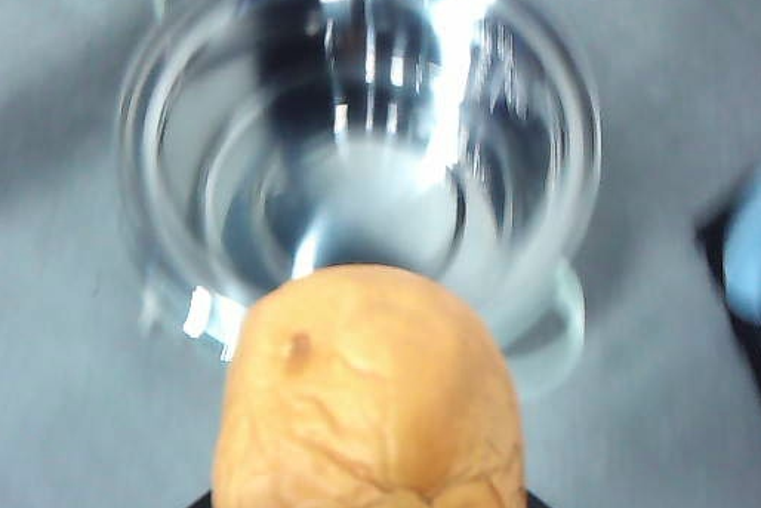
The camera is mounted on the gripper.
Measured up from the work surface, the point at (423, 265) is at 2 cm.
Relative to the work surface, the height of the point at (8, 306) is 0 cm.
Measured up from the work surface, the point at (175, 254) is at 13 cm.
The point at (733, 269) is 6 cm above the work surface.
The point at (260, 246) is 3 cm above the work surface.
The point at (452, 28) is 12 cm above the work surface.
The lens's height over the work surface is 43 cm.
